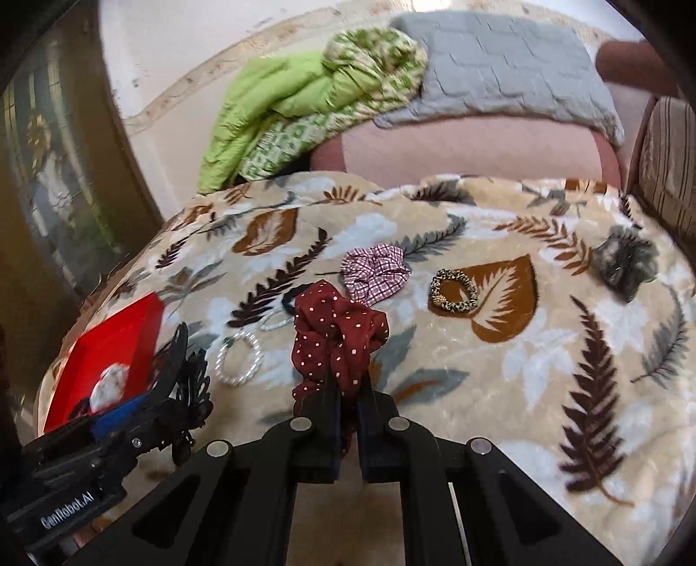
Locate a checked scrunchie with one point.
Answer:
[376,270]

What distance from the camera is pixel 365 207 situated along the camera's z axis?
16.73 inches

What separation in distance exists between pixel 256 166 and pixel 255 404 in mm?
623

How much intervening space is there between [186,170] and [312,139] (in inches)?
29.66

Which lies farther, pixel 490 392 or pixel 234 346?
pixel 234 346

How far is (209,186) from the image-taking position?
0.657m

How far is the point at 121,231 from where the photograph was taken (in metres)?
0.817

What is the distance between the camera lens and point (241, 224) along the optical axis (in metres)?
0.497

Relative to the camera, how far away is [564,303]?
22.1 cm

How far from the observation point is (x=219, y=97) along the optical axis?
67.9 cm

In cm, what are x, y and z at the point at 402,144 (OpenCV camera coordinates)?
(12.4, -32.5, 47.7)

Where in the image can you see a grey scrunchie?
[627,261]

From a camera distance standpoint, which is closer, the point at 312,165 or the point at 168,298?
the point at 168,298

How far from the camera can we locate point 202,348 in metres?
0.294

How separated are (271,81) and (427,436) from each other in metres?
0.756

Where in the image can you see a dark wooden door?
[52, 174]

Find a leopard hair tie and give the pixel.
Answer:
[455,292]

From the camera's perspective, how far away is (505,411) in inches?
6.42

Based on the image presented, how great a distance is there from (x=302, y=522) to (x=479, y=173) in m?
0.602

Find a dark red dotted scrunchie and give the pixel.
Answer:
(337, 338)

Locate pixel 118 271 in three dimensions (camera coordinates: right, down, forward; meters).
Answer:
(-0.672, -0.090, 0.588)

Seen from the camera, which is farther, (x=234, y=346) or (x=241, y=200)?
(x=241, y=200)
